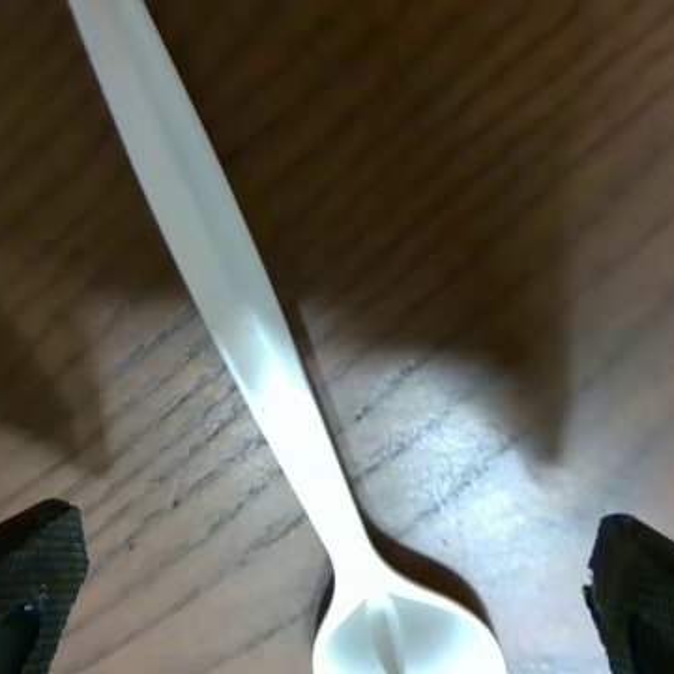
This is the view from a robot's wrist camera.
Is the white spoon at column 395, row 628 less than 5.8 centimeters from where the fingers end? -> yes
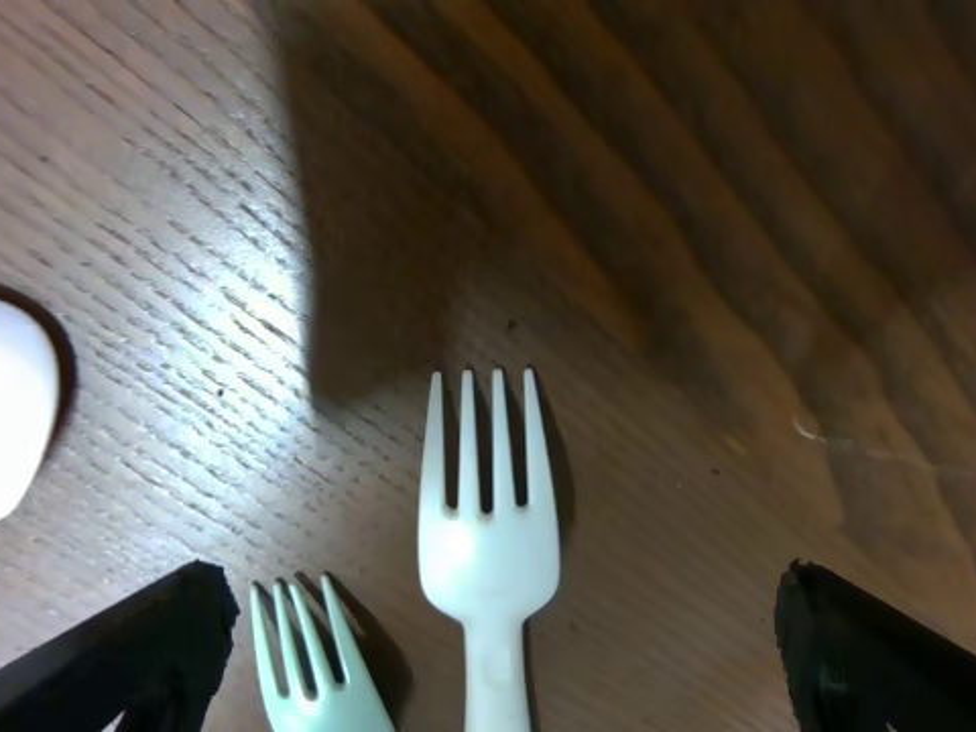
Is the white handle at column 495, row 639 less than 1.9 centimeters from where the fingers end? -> no
